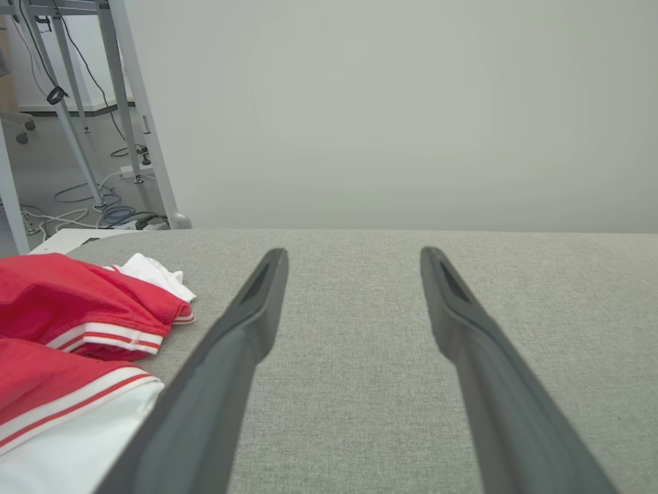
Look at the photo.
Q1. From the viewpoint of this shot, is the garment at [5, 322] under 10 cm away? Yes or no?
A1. no

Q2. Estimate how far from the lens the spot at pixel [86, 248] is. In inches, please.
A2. roughly 18.3 in

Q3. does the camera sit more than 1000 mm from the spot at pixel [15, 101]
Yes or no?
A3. yes

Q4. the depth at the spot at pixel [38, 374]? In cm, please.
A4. roughly 20.7 cm

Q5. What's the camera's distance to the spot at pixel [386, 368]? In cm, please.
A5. roughly 27.1 cm

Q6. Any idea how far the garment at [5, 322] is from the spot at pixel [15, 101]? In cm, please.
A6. roughly 318.0 cm

